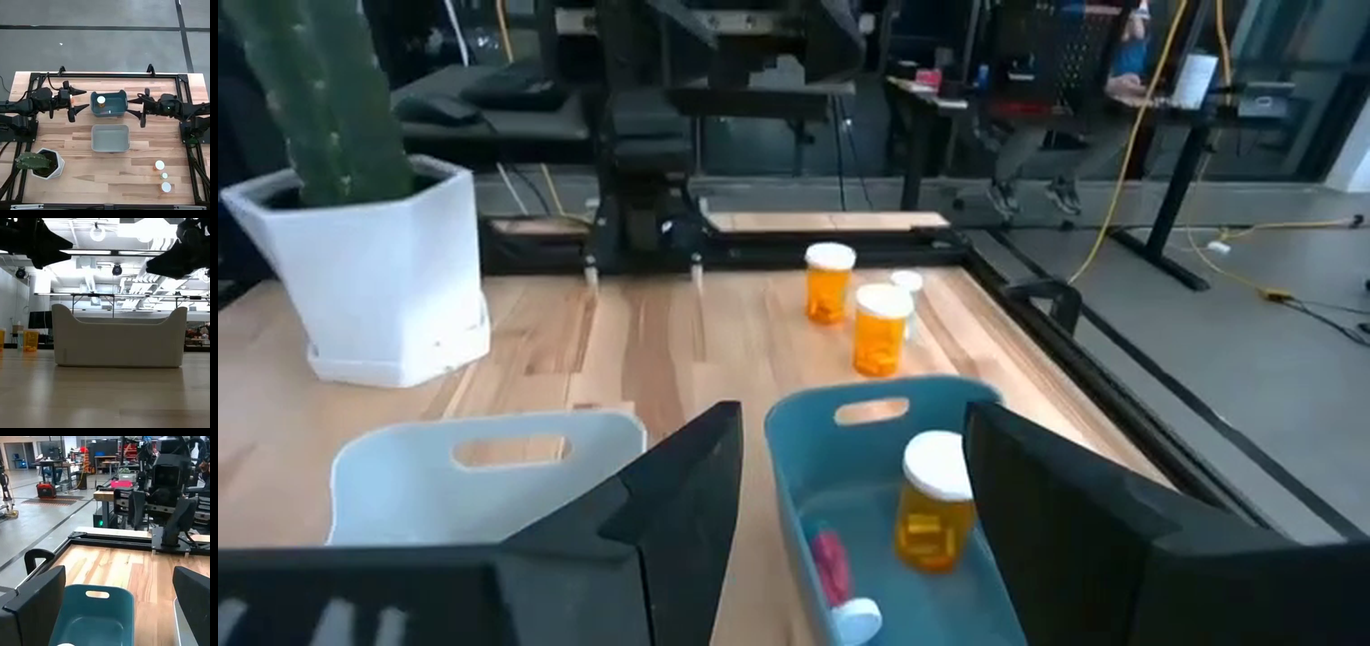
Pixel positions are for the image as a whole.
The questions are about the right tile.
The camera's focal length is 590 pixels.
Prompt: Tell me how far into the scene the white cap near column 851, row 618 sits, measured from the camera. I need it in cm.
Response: 21.3

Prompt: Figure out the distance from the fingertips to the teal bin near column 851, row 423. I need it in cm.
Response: 24.2

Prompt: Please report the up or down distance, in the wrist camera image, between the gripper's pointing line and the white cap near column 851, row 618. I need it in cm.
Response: down 12.1

